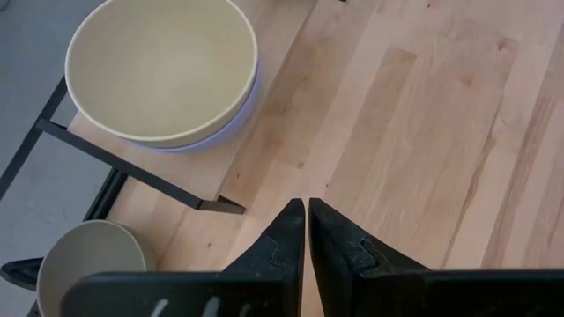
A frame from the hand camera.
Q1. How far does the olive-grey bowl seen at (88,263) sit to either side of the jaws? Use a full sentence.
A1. The off-center distance of the olive-grey bowl seen at (88,263) from the gripper centerline is 29.6cm to the left.

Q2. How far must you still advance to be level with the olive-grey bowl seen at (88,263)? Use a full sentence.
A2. Depth-wise, along the approach, the olive-grey bowl seen at (88,263) lies in front of the fingers by 23.8cm.

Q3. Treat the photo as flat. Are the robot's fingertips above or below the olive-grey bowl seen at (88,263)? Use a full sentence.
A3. In the photo, the robot's fingertips are above the olive-grey bowl seen at (88,263).

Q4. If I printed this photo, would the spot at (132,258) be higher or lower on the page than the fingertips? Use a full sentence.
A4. In the photo, the spot at (132,258) appears lower than the fingertips.

